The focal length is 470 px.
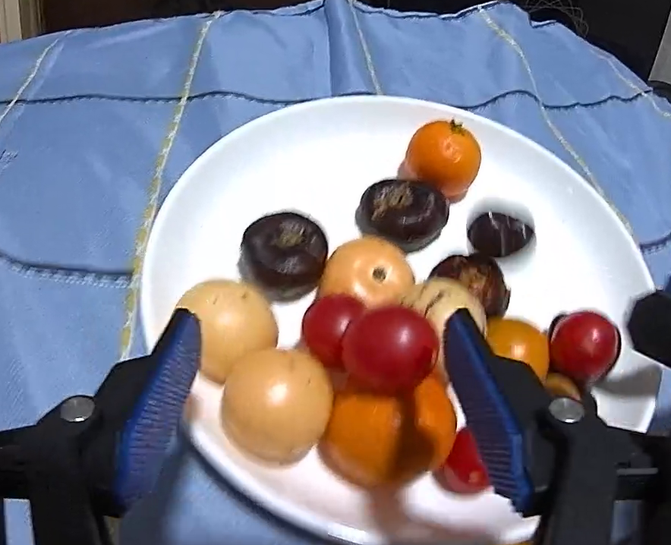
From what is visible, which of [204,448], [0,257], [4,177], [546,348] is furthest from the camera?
[4,177]

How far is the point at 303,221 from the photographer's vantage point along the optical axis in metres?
0.221

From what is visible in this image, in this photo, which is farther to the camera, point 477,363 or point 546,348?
point 546,348

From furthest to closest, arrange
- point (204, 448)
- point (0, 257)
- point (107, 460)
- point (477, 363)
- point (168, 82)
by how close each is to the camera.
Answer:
point (168, 82) > point (0, 257) > point (204, 448) > point (477, 363) > point (107, 460)

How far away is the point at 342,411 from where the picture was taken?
15.5cm

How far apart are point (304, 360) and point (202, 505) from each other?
0.249 feet

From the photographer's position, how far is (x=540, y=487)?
0.066m

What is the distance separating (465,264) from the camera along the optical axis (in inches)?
8.38

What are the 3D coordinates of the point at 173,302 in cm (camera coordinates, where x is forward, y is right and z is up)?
(18.7, -6.7, -1.4)

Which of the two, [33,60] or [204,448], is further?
[33,60]

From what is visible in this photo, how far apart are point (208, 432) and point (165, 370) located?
2.61 inches

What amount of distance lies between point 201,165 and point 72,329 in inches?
4.16

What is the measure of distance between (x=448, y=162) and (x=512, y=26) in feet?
0.922

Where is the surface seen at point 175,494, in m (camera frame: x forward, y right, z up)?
(0.165, -0.062, -0.091)

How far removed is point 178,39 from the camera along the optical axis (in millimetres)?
363

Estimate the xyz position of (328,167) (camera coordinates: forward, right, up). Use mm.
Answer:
(269, -4, 61)

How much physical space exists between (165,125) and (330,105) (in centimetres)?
11.9

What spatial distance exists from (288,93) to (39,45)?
0.887 ft

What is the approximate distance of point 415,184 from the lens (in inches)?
9.59

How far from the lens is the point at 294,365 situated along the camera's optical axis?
0.511 ft

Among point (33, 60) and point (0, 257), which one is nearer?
point (0, 257)

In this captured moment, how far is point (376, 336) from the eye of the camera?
0.473ft

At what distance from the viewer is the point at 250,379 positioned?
150 mm
